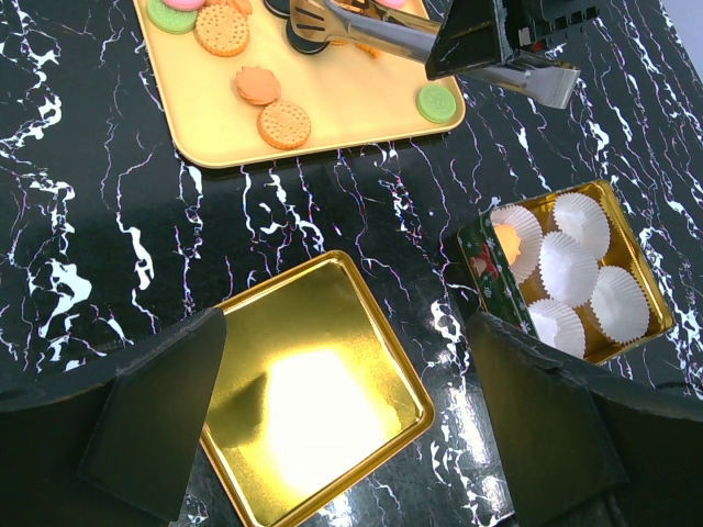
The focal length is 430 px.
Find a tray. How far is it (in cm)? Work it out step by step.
Location: (321, 397)
Edge pixels: (244, 292), (350, 485)
Size in pixels = √((350 − 244)² + (485 − 292)²) = 220 px
Actual size ≈ 17.7 cm
Depth = focal length × actual size ÷ size in pixels = 430 × 17.7 ÷ 220 = 34.6 cm
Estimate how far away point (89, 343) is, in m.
0.315
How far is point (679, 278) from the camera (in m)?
0.523
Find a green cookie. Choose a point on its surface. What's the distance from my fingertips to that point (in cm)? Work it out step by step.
Where the fingertips would meet: at (347, 323), depth ≈ 14.9 cm
Green cookie: at (435, 99), depth ≈ 46.3 cm
Ahead = object depth − fingertip depth = 46.3 − 14.9 = 31.4 cm
Right of the fingertips ≈ 9.1 cm
Down from the fingertips ≈ -20.2 cm
Distance = √(ahead² + right² + down²) = √(31.4² + 9.1² + (-20.2)²) = 38.4 cm
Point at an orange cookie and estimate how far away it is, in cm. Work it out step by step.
Location: (283, 121)
Edge pixels: (257, 125), (310, 125)
Size in pixels = 310 − 257 = 53 px
Actual size ≈ 4.9 cm
Depth = focal length × actual size ÷ size in pixels = 430 × 4.9 ÷ 53 = 39.8 cm
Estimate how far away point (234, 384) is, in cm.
33.6
